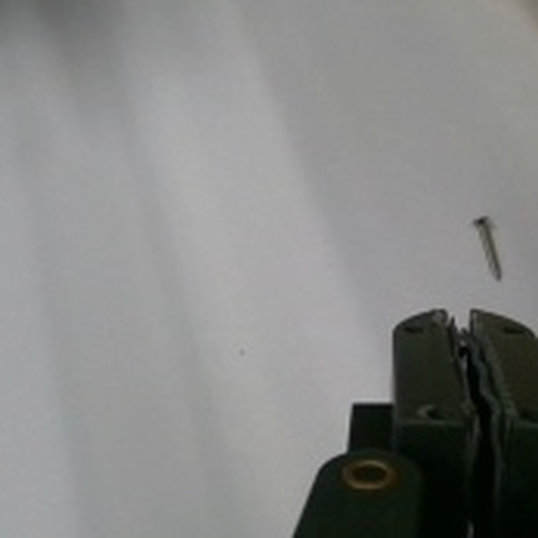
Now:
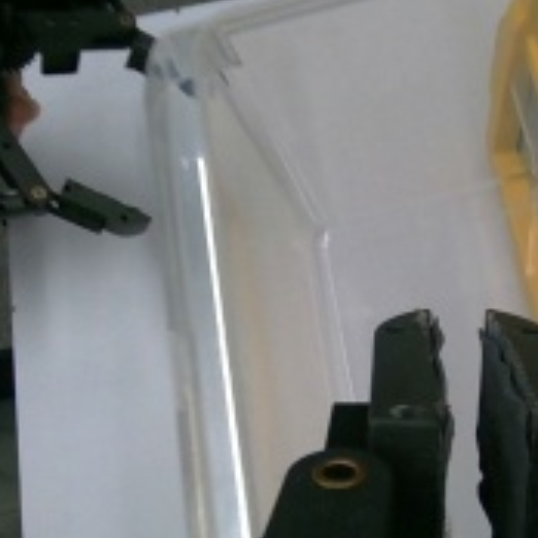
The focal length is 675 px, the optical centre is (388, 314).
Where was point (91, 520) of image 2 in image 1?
[7, 312]
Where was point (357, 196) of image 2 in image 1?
out of view
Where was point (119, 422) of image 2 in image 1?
[29, 201]
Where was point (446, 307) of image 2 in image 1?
out of view
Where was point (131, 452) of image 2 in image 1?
[47, 228]
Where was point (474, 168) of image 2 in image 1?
out of view
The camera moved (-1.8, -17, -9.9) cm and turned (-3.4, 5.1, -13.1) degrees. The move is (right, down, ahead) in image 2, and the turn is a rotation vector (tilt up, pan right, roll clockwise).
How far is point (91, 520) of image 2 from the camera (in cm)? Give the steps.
Same point in image 1: (7, 312)
Lens distortion: small
Corrected for the turn = (7, 312) rotated by (3.4, -5.1, 13.1) degrees = (-63, 172)
Disparity in y = 172 − 520 = -348 px
Pixels from centre = 172 − 314 = -142 px
Depth = (focal length × move down − pixels from centre × move ahead) / disparity = (675 × (-17) − (-142) × (-9.9)) / (-348) = (-11475 − 1405.8) / (-348) = -12880.8 / (-348) = 37.0 cm
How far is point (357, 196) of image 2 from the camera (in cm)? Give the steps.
Same point in image 1: out of view, so can't triangulate
Depth by eye ≈ 42.9 cm
